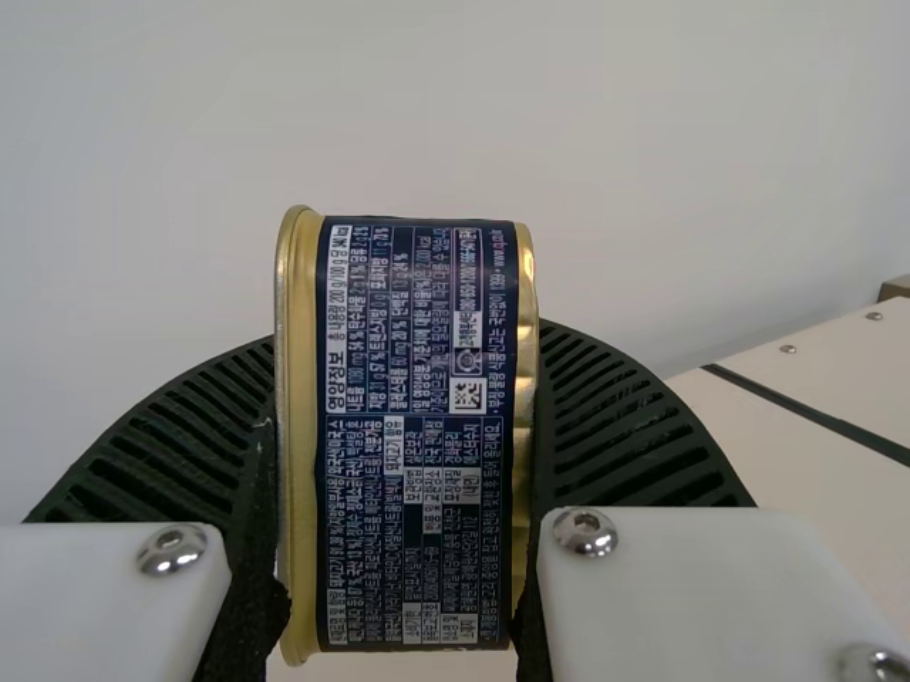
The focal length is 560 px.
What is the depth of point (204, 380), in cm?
10.4
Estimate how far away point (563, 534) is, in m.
0.07
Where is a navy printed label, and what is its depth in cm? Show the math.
Location: (415, 297)
Edges: (414, 649), (417, 223)
Size in the image = √((417 - 414)² + (649 - 223)²) = 426 px
Actual size ≈ 8.0 cm
Depth = focal length · actual size / size in the image = 560 · 8.0 / 426 = 10.5 cm
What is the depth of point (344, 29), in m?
0.32
